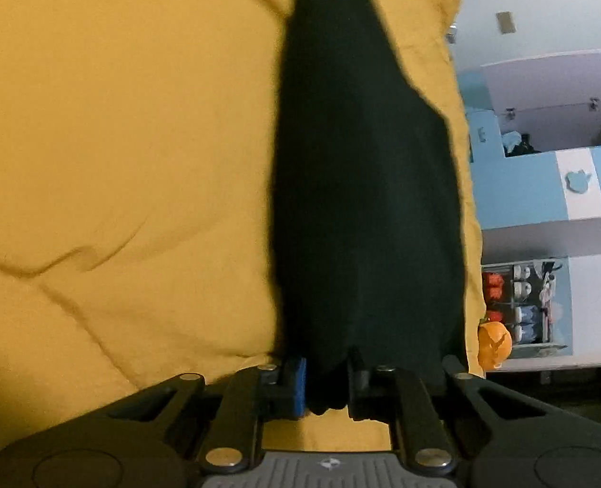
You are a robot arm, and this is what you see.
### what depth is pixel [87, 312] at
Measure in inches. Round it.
4 inches, roughly.

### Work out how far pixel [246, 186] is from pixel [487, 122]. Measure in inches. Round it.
Straight line: 85 inches.

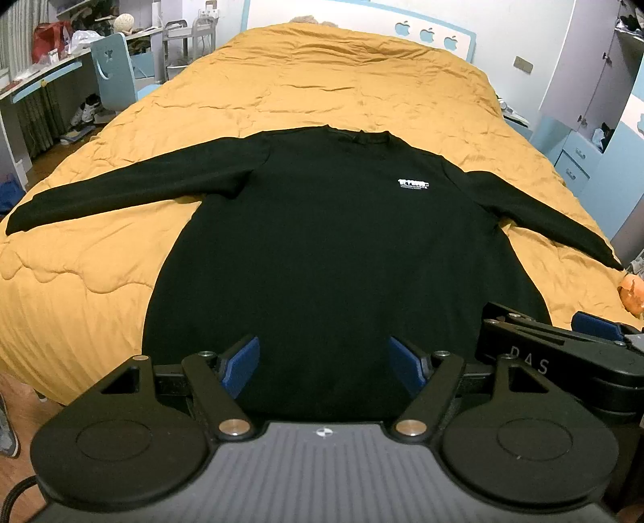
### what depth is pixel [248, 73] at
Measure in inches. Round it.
42 inches, roughly.

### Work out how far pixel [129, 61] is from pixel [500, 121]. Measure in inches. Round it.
Straight line: 69 inches.

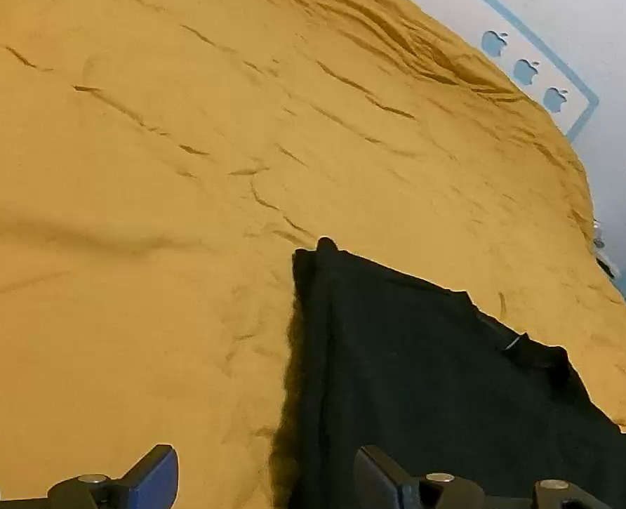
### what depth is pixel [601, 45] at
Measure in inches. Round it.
73 inches, roughly.

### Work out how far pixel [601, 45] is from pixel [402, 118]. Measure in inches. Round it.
Straight line: 55 inches.

